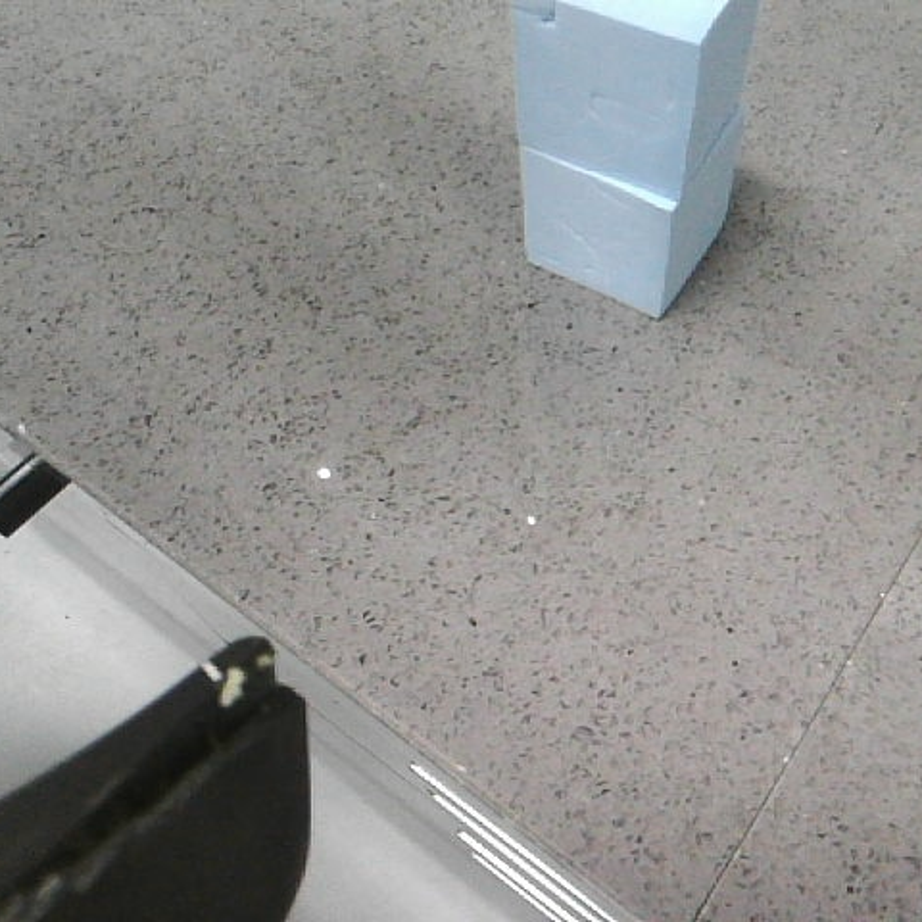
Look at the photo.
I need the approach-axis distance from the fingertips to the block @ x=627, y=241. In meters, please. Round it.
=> 0.24 meters.
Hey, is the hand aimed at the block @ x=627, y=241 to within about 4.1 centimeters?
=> Yes.
